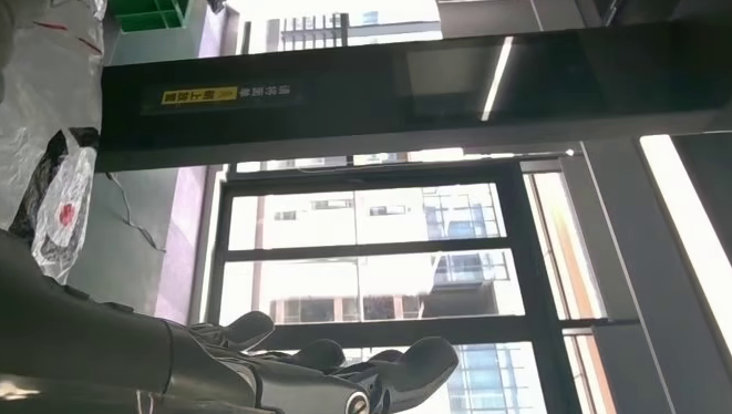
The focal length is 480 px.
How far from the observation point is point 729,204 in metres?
2.136

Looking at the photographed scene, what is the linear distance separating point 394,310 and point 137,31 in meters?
2.323

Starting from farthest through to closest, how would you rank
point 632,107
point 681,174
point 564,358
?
1. point 564,358
2. point 681,174
3. point 632,107

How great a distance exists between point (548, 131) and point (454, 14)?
2.263m

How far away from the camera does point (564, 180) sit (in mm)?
3079

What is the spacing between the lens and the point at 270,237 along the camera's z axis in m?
3.185

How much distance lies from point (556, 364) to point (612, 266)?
0.622 metres

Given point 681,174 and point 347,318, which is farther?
point 347,318

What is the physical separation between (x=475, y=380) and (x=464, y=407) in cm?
16.0

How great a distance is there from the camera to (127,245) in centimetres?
73.3

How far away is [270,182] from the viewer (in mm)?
3406

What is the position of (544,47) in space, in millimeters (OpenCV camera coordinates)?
(198, -179, 561)

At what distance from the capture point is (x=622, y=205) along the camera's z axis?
2.666 meters

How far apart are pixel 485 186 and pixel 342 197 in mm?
945

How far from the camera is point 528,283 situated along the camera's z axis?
9.245ft

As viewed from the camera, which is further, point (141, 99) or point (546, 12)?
point (546, 12)

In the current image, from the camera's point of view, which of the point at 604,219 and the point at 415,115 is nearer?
the point at 415,115

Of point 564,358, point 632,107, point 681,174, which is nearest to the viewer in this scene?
point 632,107

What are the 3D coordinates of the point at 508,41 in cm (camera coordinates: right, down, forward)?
(16.0, -18.7, 56.6)

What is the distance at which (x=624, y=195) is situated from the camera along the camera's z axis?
2.693m

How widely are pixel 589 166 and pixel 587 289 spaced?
27.77 inches

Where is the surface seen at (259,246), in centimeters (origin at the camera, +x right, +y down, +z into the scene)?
(-72.0, 26.7, 316.0)

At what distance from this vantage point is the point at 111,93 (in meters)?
0.565
